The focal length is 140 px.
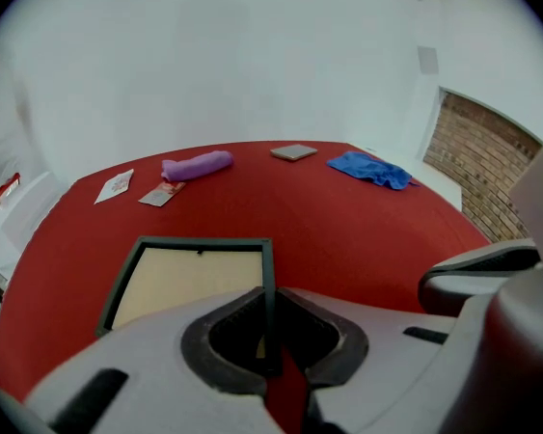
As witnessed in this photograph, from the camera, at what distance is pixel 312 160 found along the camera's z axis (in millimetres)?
387

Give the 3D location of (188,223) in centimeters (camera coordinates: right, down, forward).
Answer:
(-10.9, 0.8, 17.5)

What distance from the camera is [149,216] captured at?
177mm

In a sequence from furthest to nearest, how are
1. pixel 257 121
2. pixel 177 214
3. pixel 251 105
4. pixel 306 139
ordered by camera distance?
1. pixel 306 139
2. pixel 257 121
3. pixel 251 105
4. pixel 177 214

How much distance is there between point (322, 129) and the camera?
23.02 inches

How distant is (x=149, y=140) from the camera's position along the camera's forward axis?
343mm

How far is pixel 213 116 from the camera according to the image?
39.3 centimetres

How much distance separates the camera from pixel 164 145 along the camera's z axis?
1.232ft

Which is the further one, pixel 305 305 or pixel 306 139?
pixel 306 139

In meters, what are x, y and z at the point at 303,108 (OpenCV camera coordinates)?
(0.127, -0.429, 0.492)

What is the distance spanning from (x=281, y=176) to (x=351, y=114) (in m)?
0.646

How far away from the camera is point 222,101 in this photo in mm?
375

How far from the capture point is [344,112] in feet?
1.863

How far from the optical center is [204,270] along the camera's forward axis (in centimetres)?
12.2

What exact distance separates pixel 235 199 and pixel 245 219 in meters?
0.050

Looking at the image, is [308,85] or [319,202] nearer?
[319,202]

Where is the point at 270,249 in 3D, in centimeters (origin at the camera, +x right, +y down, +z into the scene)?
(-0.1, 3.1, 13.6)

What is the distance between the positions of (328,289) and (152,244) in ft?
0.613

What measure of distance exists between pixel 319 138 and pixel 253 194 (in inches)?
21.85

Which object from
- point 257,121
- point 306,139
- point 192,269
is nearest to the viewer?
point 192,269

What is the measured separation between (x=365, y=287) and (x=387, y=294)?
28mm

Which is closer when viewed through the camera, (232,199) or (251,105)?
(232,199)

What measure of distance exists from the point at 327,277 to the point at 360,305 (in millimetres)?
43
